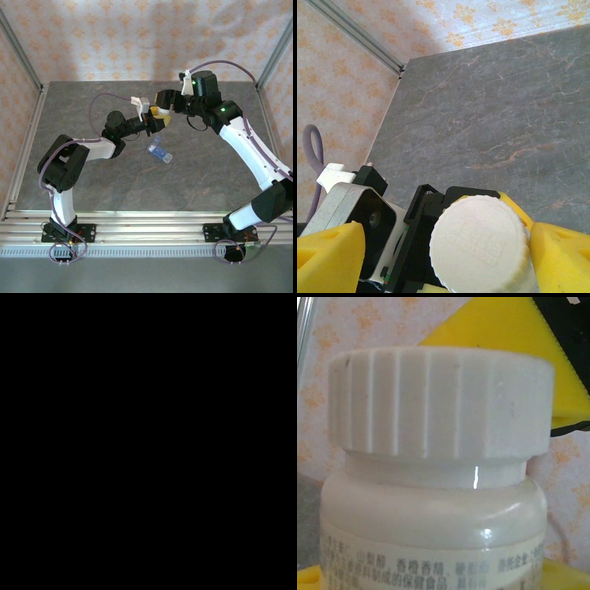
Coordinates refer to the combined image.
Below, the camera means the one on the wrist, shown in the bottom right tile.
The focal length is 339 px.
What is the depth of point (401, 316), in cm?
62.2
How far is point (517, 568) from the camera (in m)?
0.061
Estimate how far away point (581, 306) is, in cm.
12.0
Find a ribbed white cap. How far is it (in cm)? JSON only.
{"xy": [440, 399], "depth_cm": 5.5}
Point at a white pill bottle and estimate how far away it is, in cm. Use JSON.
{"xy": [431, 541], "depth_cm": 5.6}
